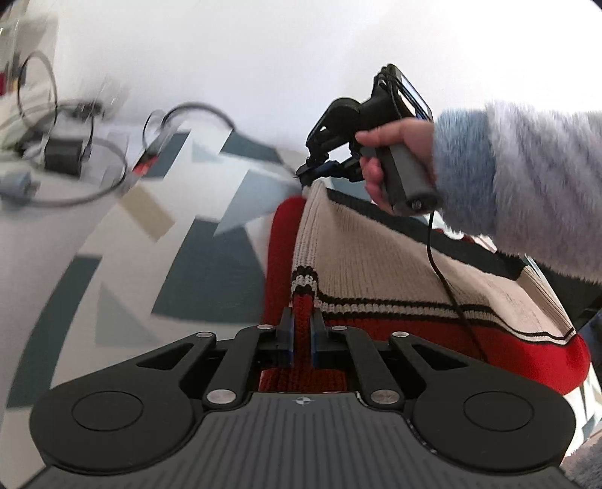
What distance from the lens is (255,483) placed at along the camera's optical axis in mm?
34

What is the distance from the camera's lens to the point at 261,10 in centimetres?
31.7

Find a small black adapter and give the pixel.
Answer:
[62, 156]

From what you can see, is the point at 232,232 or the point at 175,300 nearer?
the point at 175,300

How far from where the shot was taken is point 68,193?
0.212m

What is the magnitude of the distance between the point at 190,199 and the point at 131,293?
5.84 inches

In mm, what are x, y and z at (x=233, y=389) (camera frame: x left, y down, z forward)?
(18, 36, 61)

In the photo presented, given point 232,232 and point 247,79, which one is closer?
point 232,232

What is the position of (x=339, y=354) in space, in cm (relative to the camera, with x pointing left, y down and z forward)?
(-1.2, 3.8, 9.2)

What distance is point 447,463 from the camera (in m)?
0.035

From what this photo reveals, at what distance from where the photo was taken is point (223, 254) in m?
0.262

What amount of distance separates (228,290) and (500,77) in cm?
64.0

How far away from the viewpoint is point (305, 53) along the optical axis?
375 millimetres

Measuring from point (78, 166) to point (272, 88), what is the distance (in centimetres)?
32.4

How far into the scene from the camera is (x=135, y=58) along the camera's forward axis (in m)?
0.327

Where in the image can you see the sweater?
(395, 271)

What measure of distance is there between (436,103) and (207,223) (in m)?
0.463

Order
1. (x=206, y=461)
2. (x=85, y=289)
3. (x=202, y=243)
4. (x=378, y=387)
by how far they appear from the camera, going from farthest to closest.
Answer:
1. (x=202, y=243)
2. (x=85, y=289)
3. (x=378, y=387)
4. (x=206, y=461)

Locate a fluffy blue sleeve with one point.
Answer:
(519, 169)

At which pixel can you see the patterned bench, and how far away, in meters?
(211, 271), 0.242 meters

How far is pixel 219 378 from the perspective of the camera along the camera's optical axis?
66mm
